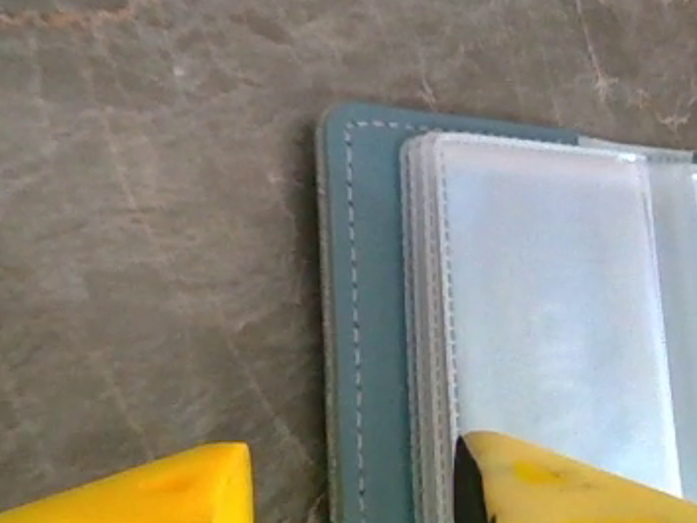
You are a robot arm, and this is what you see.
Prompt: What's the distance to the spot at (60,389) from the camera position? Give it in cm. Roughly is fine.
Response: 9 centimetres

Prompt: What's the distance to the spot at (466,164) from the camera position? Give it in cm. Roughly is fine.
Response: 12 centimetres

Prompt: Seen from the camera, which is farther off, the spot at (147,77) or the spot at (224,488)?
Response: the spot at (147,77)

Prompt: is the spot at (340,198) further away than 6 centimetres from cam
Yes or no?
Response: yes

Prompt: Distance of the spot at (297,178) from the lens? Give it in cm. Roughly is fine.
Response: 12 centimetres

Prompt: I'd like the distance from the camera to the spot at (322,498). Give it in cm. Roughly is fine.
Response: 11 centimetres

